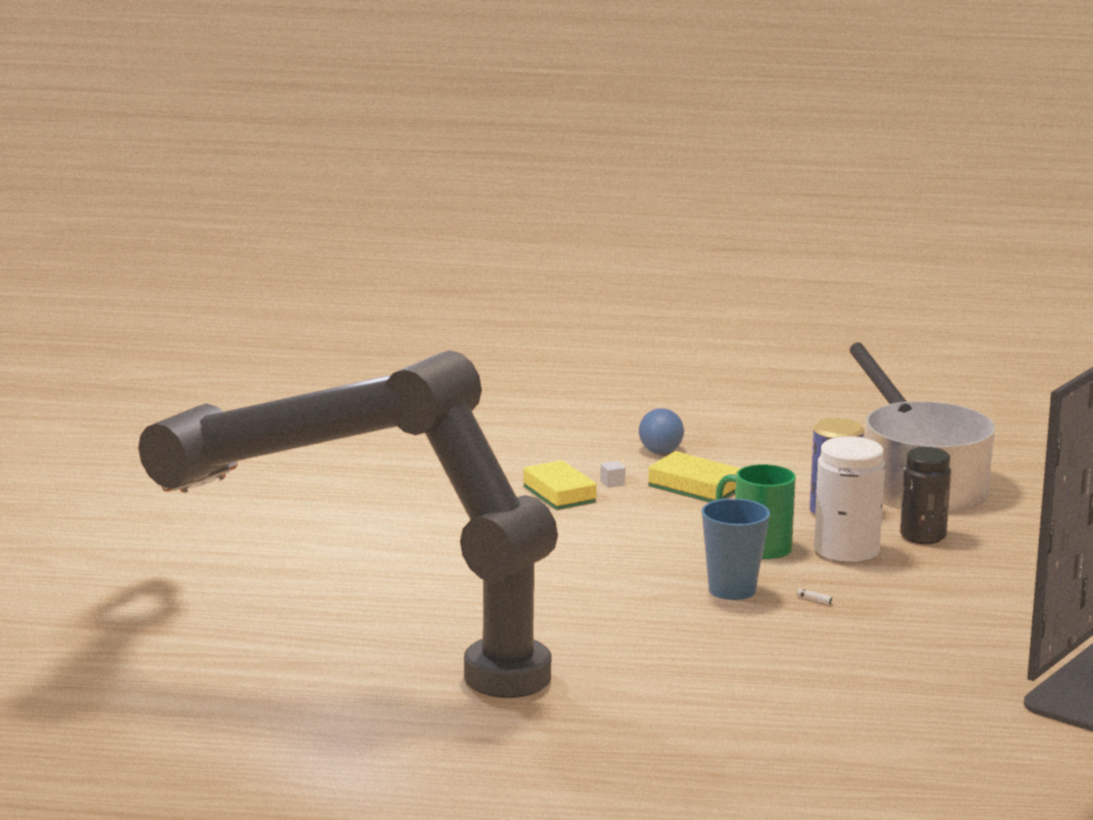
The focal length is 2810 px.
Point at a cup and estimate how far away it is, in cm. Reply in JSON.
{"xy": [733, 546], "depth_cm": 338.4}
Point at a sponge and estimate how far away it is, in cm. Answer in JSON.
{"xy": [559, 485], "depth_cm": 368.3}
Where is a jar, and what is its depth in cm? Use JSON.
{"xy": [849, 500], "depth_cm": 349.1}
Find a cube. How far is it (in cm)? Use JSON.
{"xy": [612, 474], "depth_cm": 374.6}
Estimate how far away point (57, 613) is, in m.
3.354
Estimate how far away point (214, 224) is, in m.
4.851
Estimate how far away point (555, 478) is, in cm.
370.3
